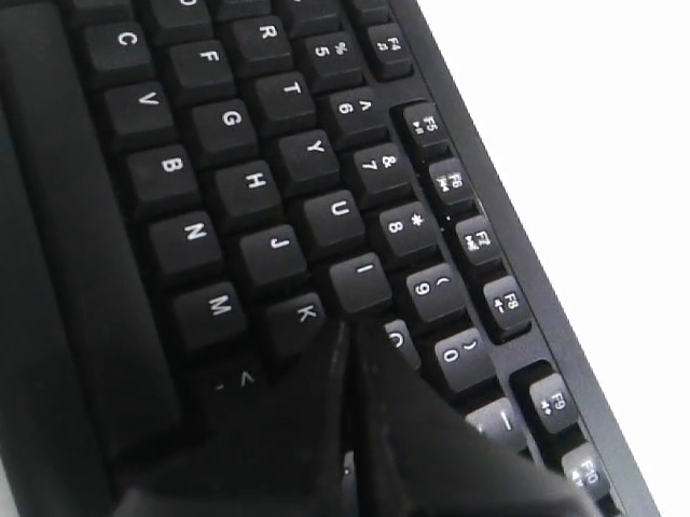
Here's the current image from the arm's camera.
Prompt: For alignment with the keyboard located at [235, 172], what lateral step should the arm take? Report lengths in millimetres. No need to be exact. Digits only. Use signs: + is right.
Response: -30

Prompt: How far does the hand have to reach forward to get level with the keyboard? Report lengths in millimetres. No need to be exact. Digits only.
Response: 36

